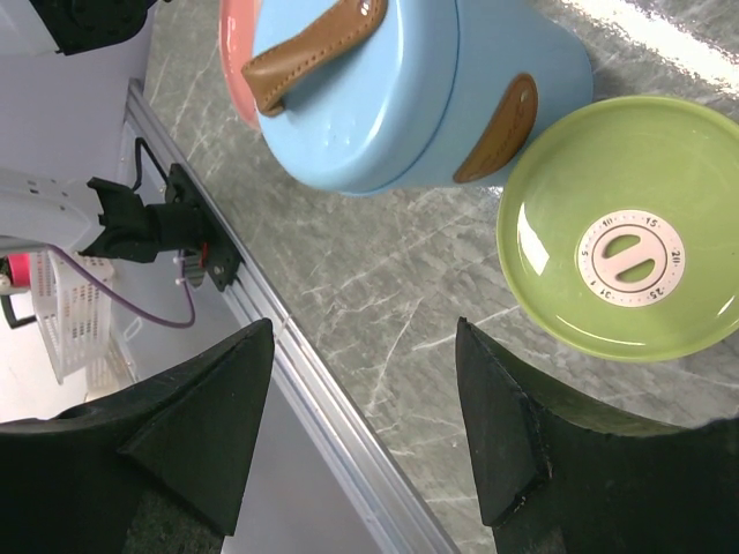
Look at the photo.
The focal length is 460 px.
Q: Pixel (716, 332) and pixel (143, 117): which of them is farther from the lens?
A: pixel (143, 117)
Q: How far is pixel (143, 117) from pixel (652, 74), in cm?
A: 70.0
Q: How far is pixel (652, 74) from where the picture was taken, in cm?
A: 23.8
Q: How far into the scene is pixel (143, 433), counting from the camera, in cm?
A: 7.1
Q: Can you estimate how far pixel (431, 351) is from pixel (403, 441), in cm?
A: 9.9
Q: Let me know the depth of pixel (431, 351). Report lengths in cm.
A: 37.4
Q: What is the Euclidean distance between pixel (143, 433) and pixel (403, 275), in cm?
A: 31.8
Q: If I'm looking through this camera, how far away is pixel (403, 441), in cm?
A: 41.3
